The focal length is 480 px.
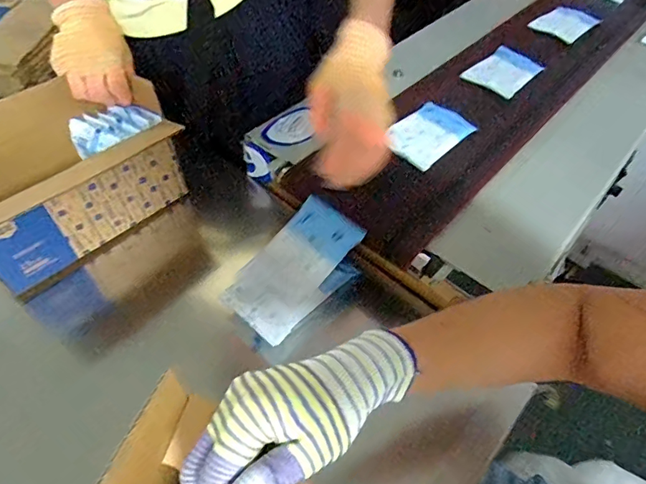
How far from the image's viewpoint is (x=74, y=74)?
56.9 centimetres

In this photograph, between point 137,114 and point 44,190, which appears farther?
point 137,114

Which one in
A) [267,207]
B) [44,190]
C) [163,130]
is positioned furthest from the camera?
[267,207]

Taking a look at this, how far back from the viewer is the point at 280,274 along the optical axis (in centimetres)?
53.9

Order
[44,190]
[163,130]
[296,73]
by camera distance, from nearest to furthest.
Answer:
1. [44,190]
2. [163,130]
3. [296,73]

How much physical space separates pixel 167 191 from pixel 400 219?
1.029ft

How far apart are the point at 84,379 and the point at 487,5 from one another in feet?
3.847

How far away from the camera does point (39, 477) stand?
970mm

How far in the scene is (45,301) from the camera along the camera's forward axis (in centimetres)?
65.5

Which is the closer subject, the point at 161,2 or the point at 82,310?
the point at 161,2

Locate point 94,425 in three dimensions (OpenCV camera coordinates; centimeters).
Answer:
(-47.4, 38.2, 102.6)

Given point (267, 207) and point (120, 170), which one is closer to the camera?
point (120, 170)

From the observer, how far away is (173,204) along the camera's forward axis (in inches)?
27.05

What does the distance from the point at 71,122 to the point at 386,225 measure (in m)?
0.406

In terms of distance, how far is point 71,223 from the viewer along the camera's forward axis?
57.5 centimetres

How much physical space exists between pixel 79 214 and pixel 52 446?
65.8cm

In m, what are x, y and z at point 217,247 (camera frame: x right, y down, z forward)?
(-0.183, 0.010, 0.844)

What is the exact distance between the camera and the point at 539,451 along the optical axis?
2.209 feet

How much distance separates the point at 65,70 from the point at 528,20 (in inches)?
30.00

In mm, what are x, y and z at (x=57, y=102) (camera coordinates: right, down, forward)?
(-315, -166, 589)

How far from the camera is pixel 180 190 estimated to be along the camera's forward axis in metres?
0.668

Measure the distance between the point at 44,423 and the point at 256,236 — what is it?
60.7 centimetres

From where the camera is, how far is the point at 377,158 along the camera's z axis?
52.9cm
